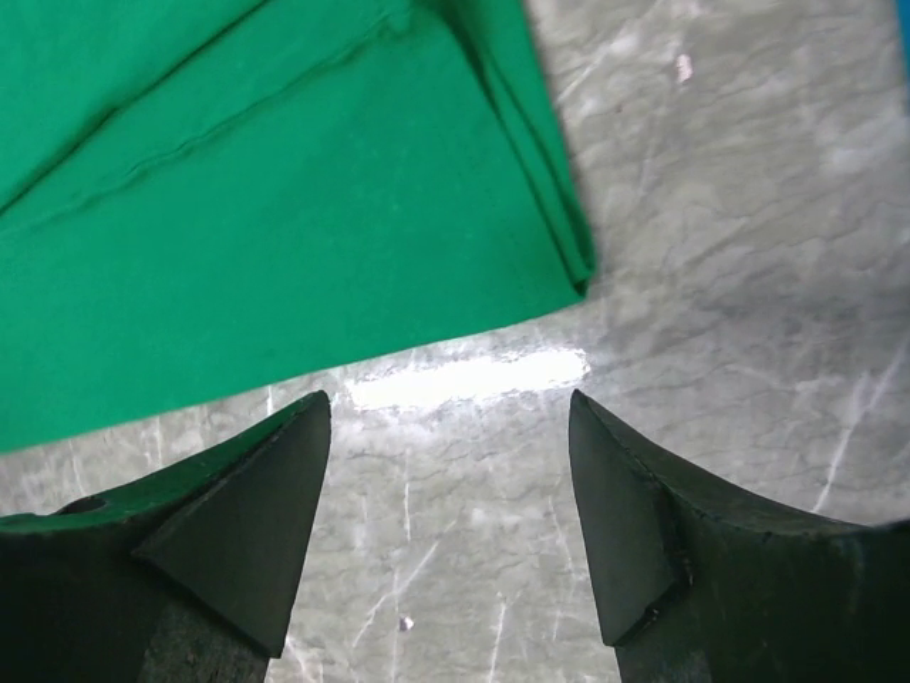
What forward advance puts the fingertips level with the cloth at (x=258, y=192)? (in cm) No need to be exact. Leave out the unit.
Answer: 11
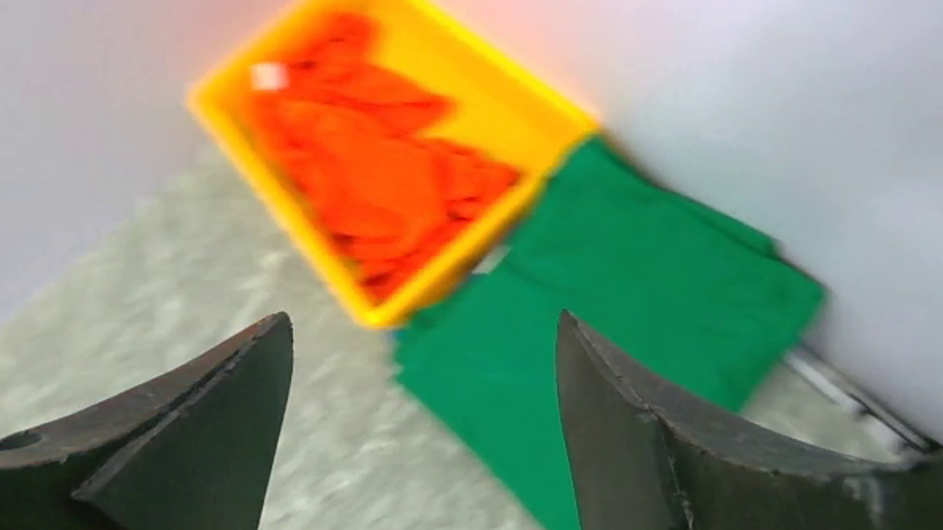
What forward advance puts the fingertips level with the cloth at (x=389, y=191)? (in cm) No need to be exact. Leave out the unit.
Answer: 32
